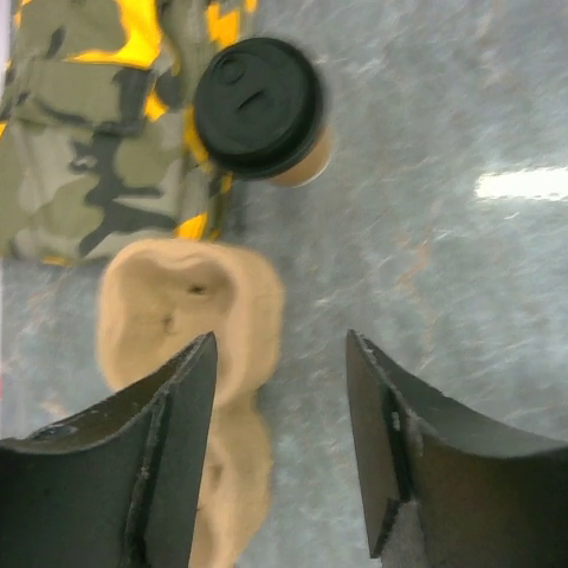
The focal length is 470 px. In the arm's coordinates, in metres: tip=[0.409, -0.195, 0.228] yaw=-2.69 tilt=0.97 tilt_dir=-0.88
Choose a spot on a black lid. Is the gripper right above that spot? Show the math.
Black lid: pixel (258, 97)
Going straight down, the gripper lands at: (377, 323)
Gap right in the picture ≈ -0.053 m
Gap up in the picture ≈ 0.138 m
Picture right, in the arm's axes = (cos(yaw), sin(yaw)) = (cos(-2.69), sin(-2.69)) = (-0.900, -0.436)
Picture up, in the arm's axes = (-sin(yaw), cos(yaw)) = (0.436, -0.900)
Move = gap right × picture right + gap up × picture up = -0.053 × (-0.900, -0.436) + 0.138 × (0.436, -0.900) = (0.108, -0.101) m
Target = tip + move = (0.409, -0.195) + (0.108, -0.101) = (0.517, -0.296) m
Length of the move = √(0.108² + (-0.101)²) = 0.148 m
Lined up (within 0.02 m)? 0.148 ≥ 0.02, so no
